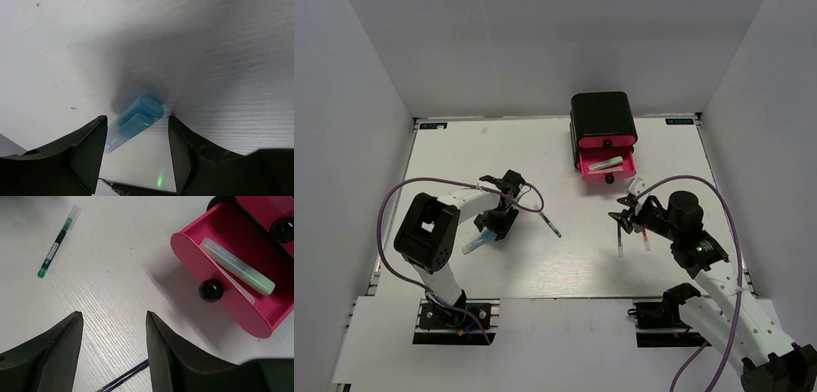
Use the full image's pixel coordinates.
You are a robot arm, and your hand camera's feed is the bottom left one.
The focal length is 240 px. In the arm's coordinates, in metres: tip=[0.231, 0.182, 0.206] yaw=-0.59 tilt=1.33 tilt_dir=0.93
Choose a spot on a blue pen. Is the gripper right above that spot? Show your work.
Blue pen: pixel (115, 383)
Where the gripper would land: (88, 362)
Error right in the image ≈ 0.037 m
Error up in the image ≈ -0.025 m
Image right, in the arm's axes = (cos(yaw), sin(yaw)) = (cos(-0.59), sin(-0.59)) = (0.831, -0.556)
Image up, in the arm's axes = (-sin(yaw), cos(yaw)) = (0.556, 0.831)
Move = error right · image right + error up · image up = 0.037 · (0.831, -0.556) + (-0.025) · (0.556, 0.831) = (0.017, -0.041) m
Target = tip + move = (0.231, 0.182) + (0.017, -0.041) = (0.248, 0.141) m
Distance to move = √(0.017² + (-0.041)²) = 0.044 m
Lined up (within 0.02 m)? 0.044 ≥ 0.02, so no
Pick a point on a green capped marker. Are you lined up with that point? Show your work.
Green capped marker: pixel (236, 266)
Where the gripper would land: (88, 362)
Error right in the image ≈ 0.189 m
Error up in the image ≈ 0.125 m
Image right, in the arm's axes = (cos(yaw), sin(yaw)) = (cos(-0.59), sin(-0.59)) = (0.831, -0.556)
Image up, in the arm's axes = (-sin(yaw), cos(yaw)) = (0.556, 0.831)
Move = error right · image right + error up · image up = 0.189 · (0.831, -0.556) + 0.125 · (0.556, 0.831) = (0.227, -0.001) m
Target = tip + move = (0.231, 0.182) + (0.227, -0.001) = (0.458, 0.181) m
Distance to move = √(0.227² + (-0.001)²) = 0.227 m
Lined up (within 0.02 m)? 0.227 ≥ 0.02, so no
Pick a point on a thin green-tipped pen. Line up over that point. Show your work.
Thin green-tipped pen: pixel (57, 243)
Where the gripper would land: (88, 362)
Error right in the image ≈ -0.063 m
Error up in the image ≈ 0.177 m
Image right, in the arm's axes = (cos(yaw), sin(yaw)) = (cos(-0.59), sin(-0.59)) = (0.831, -0.556)
Image up, in the arm's axes = (-sin(yaw), cos(yaw)) = (0.556, 0.831)
Move = error right · image right + error up · image up = -0.063 · (0.831, -0.556) + 0.177 · (0.556, 0.831) = (0.046, 0.182) m
Target = tip + move = (0.231, 0.182) + (0.046, 0.182) = (0.277, 0.364) m
Distance to move = √(0.046² + 0.182²) = 0.188 m
Lined up before the move (within 0.02 m)? 0.188 ≥ 0.02, so no
